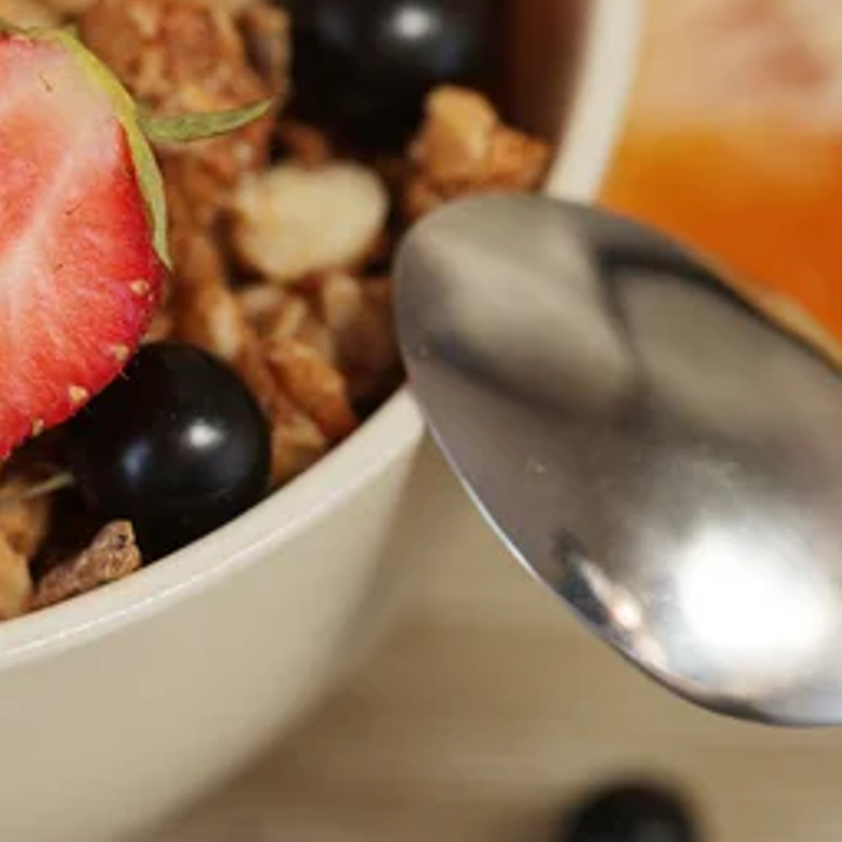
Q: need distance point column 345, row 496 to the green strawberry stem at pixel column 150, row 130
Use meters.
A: 0.020
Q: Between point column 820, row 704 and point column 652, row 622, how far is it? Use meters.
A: 0.010
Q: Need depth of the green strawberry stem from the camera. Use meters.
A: 0.180
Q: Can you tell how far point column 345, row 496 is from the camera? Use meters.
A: 0.182
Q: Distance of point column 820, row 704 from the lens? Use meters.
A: 0.190
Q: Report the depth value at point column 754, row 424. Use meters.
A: 0.196
